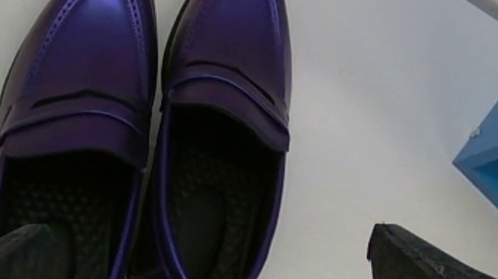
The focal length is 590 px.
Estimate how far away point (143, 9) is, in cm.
40.0
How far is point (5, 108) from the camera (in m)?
0.37
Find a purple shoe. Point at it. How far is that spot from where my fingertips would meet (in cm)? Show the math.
Where the fingertips would meet: pixel (210, 236), depth ≈ 14.9 cm
Purple shoe: pixel (210, 212), depth ≈ 39.4 cm
Ahead = object depth - fingertip depth = 39.4 - 14.9 = 24.5 cm
Right of the fingertips ≈ -0.9 cm
Down from the fingertips ≈ 1.1 cm
Straight-line distance = √(ahead² + right² + down²) = √(24.5² + (-0.9)² + 1.1²) = 24.5 cm
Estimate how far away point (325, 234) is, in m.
0.45
